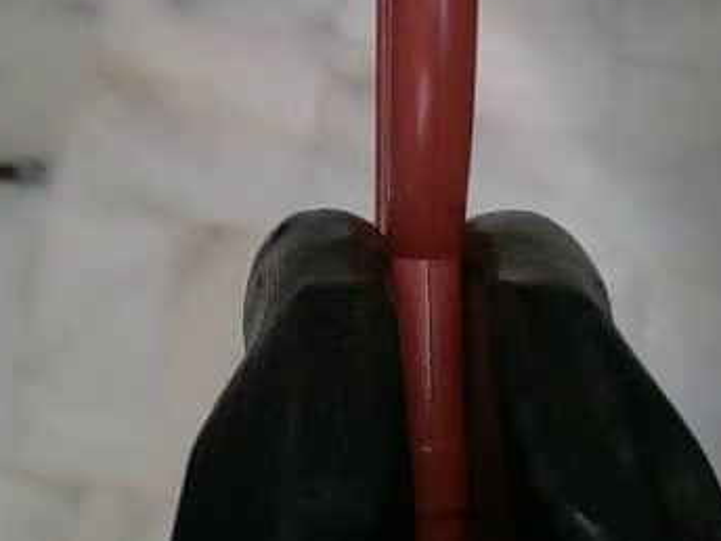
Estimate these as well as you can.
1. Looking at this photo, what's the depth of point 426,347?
3.2 inches
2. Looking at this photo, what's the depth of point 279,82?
31.4 inches
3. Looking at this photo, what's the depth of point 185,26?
32.4 inches
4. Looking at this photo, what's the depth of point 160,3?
32.7 inches
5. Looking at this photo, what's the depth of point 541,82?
30.5 inches
